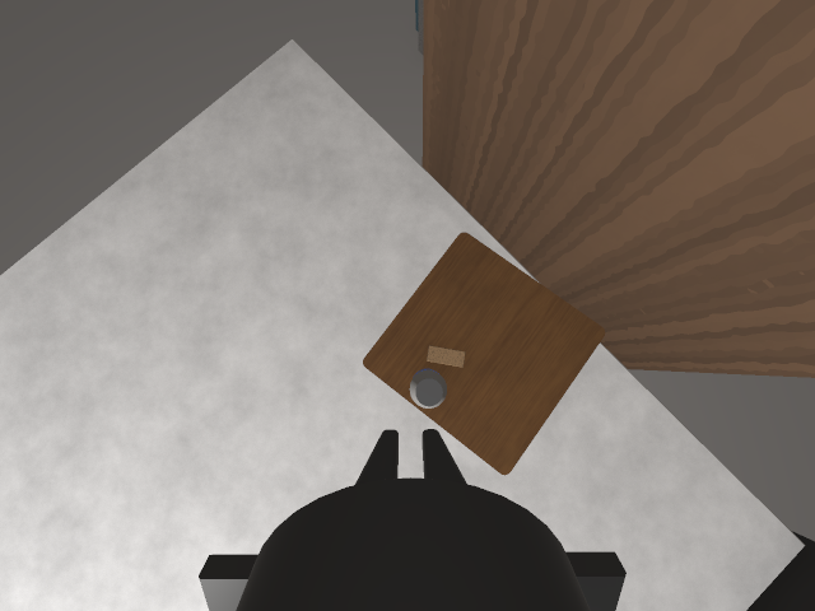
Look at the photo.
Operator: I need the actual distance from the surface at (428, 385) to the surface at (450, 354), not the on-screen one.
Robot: 11.8 cm
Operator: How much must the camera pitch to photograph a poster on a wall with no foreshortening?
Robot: 81 deg
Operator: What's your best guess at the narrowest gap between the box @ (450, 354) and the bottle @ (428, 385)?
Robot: 1.0 cm
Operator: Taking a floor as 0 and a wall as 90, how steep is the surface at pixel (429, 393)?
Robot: 0 deg
